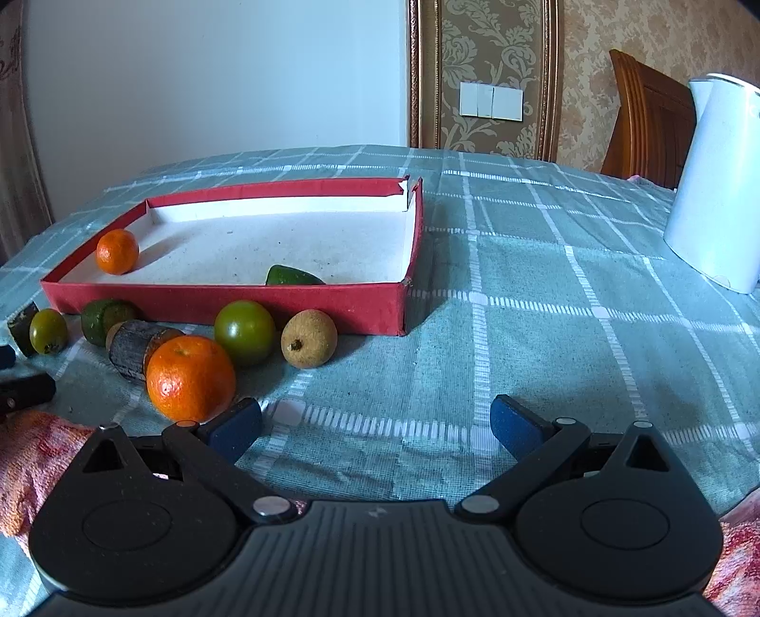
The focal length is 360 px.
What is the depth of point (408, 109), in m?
0.749
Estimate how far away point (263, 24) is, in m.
0.642
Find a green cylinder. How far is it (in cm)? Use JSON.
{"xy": [105, 320], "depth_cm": 17.8}
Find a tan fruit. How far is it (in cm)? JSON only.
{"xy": [308, 339], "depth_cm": 16.9}
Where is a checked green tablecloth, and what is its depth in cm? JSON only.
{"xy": [546, 309], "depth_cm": 21.7}
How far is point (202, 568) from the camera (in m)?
0.037
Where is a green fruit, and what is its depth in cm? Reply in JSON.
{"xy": [292, 276], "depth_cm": 19.4}
